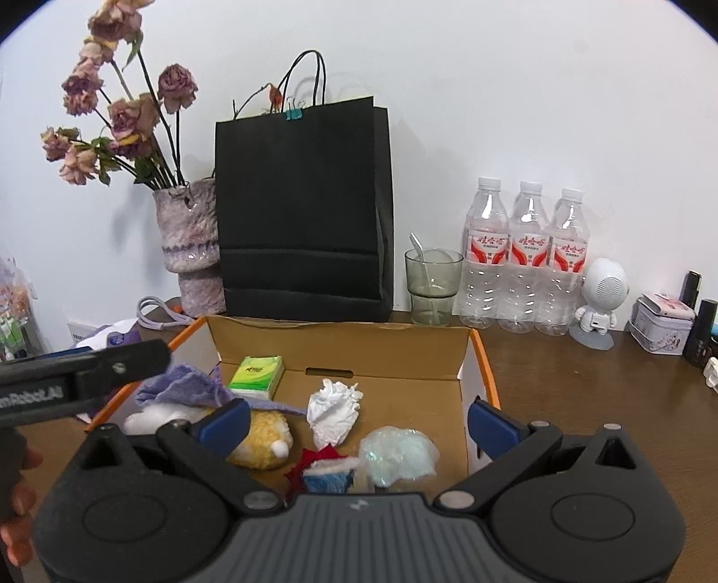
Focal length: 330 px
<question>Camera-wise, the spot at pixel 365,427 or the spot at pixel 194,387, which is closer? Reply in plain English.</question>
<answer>The spot at pixel 194,387.</answer>
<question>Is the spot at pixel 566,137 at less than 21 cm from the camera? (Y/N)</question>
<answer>N</answer>
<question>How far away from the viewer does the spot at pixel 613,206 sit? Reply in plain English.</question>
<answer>38.8 cm.</answer>
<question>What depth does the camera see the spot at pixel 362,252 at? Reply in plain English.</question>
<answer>Looks like 41.5 cm.</answer>
